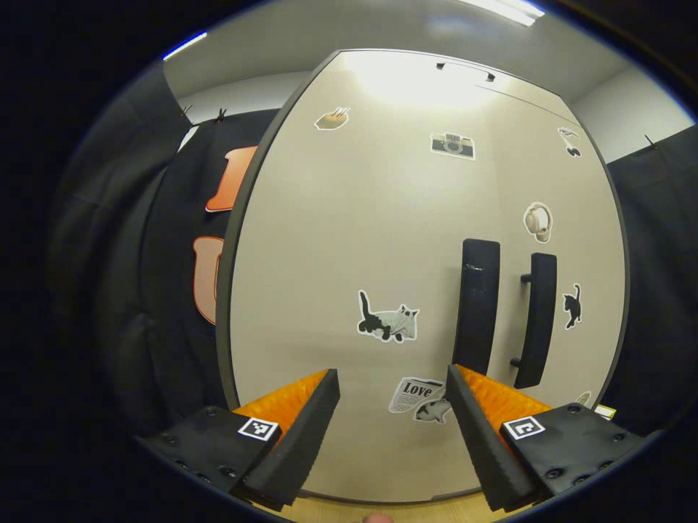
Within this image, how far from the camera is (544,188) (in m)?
0.19

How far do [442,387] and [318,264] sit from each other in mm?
166

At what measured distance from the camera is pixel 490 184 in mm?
197

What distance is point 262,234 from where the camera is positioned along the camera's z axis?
0.21 m

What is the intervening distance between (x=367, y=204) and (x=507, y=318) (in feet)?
0.59

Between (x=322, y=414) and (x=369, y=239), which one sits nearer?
(x=322, y=414)

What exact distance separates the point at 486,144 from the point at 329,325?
0.917ft

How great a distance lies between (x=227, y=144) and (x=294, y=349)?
991mm

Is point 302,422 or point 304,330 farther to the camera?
point 304,330

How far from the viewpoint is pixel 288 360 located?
0.19 m

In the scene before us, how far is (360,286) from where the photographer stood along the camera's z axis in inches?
7.57

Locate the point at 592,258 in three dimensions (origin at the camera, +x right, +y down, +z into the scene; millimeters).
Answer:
(293, -4, 165)

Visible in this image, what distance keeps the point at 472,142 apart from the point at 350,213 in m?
0.18

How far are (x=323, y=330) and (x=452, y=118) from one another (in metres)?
0.31

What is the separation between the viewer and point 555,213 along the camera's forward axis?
18.2 cm

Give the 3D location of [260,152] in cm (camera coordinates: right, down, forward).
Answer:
(-10.9, -14.1, 22.9)

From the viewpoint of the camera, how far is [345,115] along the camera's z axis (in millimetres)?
232

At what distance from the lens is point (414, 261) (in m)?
0.19

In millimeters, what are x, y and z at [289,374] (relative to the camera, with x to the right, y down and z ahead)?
(-58, 114, 184)

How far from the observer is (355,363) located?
180 millimetres

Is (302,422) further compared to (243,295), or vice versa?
(243,295)
